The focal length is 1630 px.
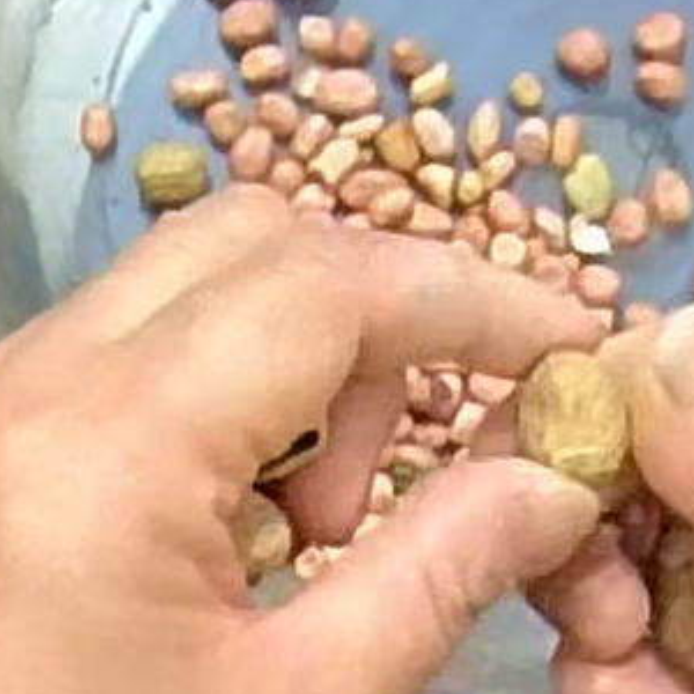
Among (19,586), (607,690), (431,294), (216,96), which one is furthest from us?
(216,96)

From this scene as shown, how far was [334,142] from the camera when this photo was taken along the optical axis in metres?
0.435

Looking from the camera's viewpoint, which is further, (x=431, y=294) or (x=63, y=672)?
(x=431, y=294)

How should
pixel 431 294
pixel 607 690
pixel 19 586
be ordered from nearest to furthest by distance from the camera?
pixel 19 586 → pixel 431 294 → pixel 607 690

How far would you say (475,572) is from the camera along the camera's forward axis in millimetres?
198

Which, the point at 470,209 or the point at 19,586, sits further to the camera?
the point at 470,209

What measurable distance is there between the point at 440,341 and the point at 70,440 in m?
0.048

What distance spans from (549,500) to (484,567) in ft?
0.039

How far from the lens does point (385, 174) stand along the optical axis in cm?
43.3

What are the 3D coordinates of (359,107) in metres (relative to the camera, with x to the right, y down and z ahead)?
(0.003, -0.063, 0.437)

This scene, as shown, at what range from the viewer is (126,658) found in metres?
0.174

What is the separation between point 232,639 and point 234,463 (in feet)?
0.064

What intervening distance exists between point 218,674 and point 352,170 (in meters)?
0.267

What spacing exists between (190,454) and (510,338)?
46 millimetres

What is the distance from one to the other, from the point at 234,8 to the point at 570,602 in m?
0.252

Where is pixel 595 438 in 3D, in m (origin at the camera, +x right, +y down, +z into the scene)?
(0.030, 0.011, 0.204)

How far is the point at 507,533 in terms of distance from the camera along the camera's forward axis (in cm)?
20.0

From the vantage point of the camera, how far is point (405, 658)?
0.194 metres

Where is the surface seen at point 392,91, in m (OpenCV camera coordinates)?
(0.012, -0.068, 0.443)

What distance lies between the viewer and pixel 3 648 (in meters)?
0.170

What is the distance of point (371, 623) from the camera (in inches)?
7.58

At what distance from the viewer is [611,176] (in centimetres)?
45.4
